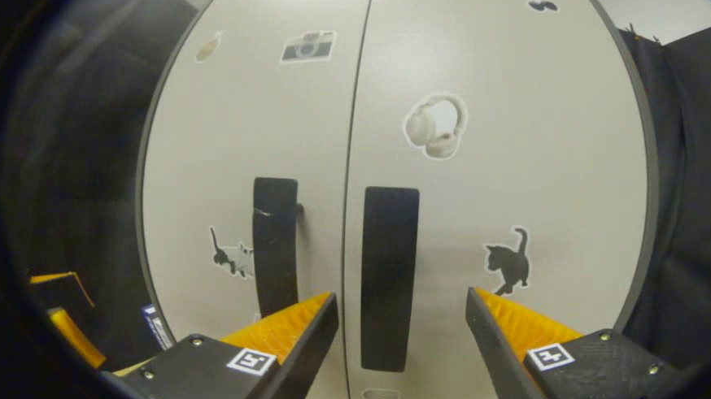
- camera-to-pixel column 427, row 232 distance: 16.6 cm
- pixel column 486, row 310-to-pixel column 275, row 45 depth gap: 8.8 cm
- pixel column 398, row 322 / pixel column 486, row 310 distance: 5.4 cm
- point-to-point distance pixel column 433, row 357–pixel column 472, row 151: 18.5 cm
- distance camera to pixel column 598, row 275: 13.1 cm
